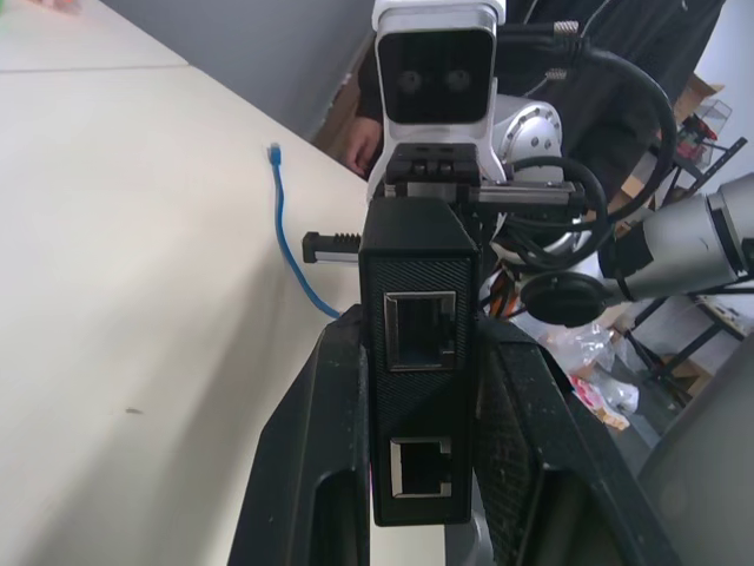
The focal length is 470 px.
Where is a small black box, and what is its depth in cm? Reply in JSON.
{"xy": [417, 256], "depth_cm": 7.8}
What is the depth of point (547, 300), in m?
0.35
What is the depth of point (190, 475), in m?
0.21
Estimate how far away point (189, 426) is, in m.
0.23
